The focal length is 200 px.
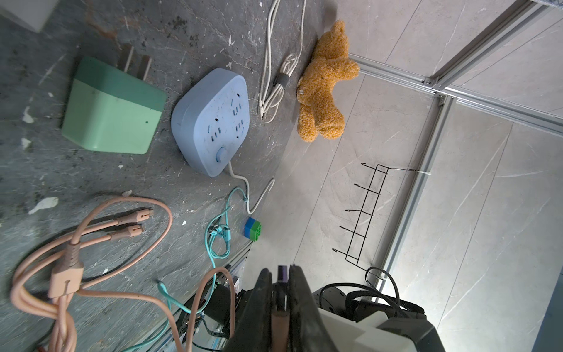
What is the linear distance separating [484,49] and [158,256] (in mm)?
776

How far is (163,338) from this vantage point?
0.32 meters

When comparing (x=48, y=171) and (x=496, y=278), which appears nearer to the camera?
(x=48, y=171)

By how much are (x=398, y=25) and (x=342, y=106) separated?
0.27 m

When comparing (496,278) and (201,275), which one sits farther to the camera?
(496,278)

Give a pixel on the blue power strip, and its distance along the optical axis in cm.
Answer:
[212, 118], 19.4 cm

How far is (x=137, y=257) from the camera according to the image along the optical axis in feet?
0.67

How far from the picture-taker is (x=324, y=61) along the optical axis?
536mm

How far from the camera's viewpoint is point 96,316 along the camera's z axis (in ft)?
0.62

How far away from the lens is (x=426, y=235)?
662 millimetres

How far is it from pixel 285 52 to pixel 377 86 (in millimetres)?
495

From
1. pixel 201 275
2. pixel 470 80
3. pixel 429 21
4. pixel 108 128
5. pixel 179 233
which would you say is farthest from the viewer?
pixel 470 80

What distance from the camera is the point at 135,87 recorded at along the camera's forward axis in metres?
0.12

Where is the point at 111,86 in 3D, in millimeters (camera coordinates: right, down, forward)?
(-92, -42, 107)

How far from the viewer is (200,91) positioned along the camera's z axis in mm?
188

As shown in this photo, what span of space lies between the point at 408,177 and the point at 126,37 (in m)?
0.79

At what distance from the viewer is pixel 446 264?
2.113 feet

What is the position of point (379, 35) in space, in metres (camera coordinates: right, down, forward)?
(0.300, -0.376, 0.597)
